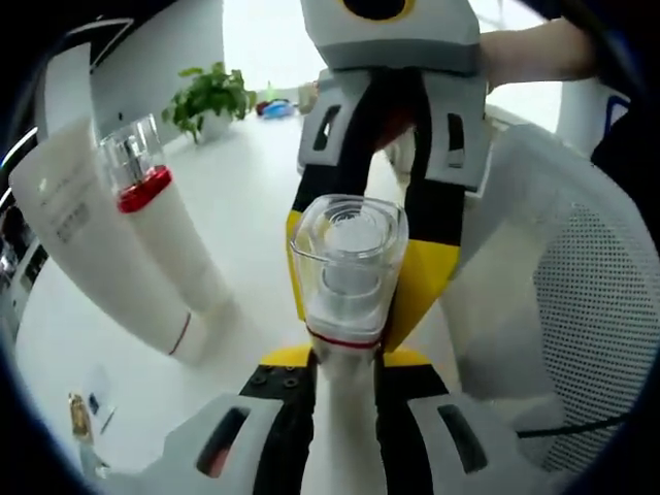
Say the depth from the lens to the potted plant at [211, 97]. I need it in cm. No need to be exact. About 55 centimeters.
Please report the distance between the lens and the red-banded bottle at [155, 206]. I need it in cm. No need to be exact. About 9 centimeters.
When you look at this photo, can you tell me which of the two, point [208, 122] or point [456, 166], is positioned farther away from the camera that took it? Point [208, 122].
